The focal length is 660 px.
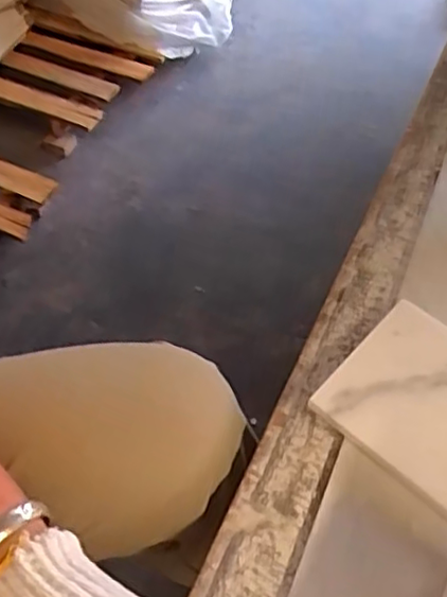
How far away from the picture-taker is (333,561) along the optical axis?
0.379 m

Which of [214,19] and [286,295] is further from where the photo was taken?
[214,19]

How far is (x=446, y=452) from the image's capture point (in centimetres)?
40.1

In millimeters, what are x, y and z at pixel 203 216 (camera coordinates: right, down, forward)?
(-50, -201, 1598)

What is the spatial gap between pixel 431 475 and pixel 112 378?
0.662 ft

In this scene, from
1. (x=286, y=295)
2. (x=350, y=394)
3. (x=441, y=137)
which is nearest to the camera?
(x=350, y=394)

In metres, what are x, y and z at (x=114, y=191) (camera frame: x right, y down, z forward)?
(-0.278, -0.274, 1.651)

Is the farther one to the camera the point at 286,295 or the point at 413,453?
the point at 286,295

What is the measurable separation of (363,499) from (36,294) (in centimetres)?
120.7

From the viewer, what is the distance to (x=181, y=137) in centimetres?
179.9

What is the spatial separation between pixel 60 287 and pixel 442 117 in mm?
1078

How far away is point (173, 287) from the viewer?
4.899 ft

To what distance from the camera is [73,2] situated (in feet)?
5.666

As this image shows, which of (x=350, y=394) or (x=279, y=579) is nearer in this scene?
(x=279, y=579)

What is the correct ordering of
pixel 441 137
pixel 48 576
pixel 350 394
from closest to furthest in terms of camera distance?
1. pixel 48 576
2. pixel 350 394
3. pixel 441 137

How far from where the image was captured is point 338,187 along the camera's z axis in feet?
5.693

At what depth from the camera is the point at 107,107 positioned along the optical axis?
172.5 cm

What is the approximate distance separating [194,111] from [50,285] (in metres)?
0.675

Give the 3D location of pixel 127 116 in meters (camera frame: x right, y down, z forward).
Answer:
(-0.265, -0.502, 1.768)

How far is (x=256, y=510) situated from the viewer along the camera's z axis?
1.316 feet

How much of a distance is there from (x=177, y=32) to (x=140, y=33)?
0.332ft

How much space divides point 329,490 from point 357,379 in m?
0.069

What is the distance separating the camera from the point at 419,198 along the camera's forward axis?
1.760 ft
